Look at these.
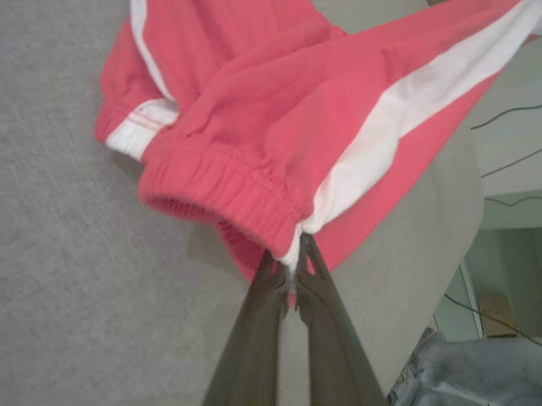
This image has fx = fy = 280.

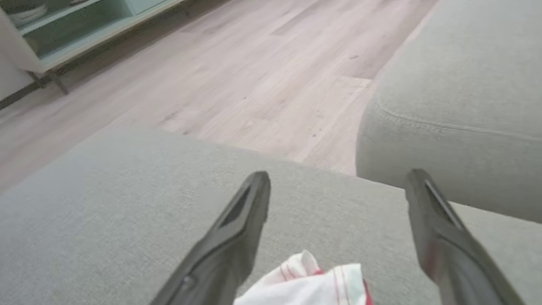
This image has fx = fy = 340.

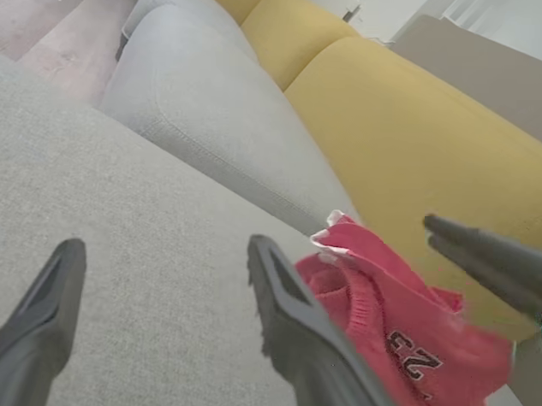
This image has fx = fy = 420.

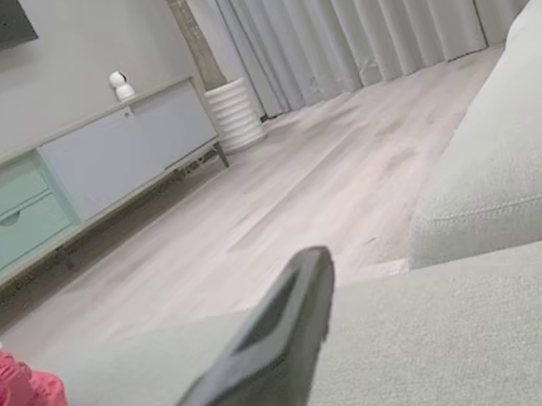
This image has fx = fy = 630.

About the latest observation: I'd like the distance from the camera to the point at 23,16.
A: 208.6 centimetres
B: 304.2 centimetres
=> B: 304.2 centimetres
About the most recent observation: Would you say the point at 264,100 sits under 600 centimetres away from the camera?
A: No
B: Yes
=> B: Yes
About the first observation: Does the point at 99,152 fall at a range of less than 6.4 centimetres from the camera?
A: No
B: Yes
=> A: No
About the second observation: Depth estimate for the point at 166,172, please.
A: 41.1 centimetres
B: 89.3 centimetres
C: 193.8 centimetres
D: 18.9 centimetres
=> A: 41.1 centimetres
